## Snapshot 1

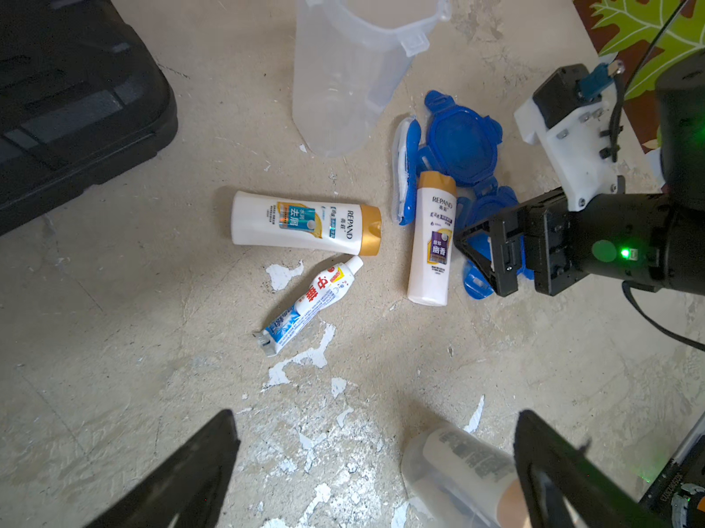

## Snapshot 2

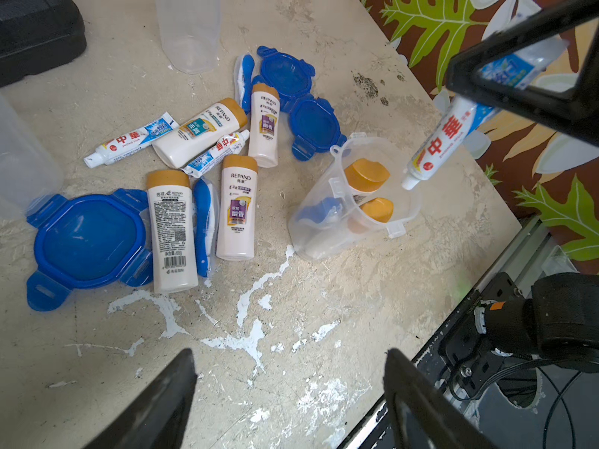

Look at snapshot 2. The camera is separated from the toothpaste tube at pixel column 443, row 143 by 0.161 m.
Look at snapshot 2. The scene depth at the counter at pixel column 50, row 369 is 0.197 m.
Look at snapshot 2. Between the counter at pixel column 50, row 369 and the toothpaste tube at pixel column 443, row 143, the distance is 0.334 m.
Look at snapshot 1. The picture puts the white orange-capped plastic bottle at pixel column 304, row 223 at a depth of 0.234 m.
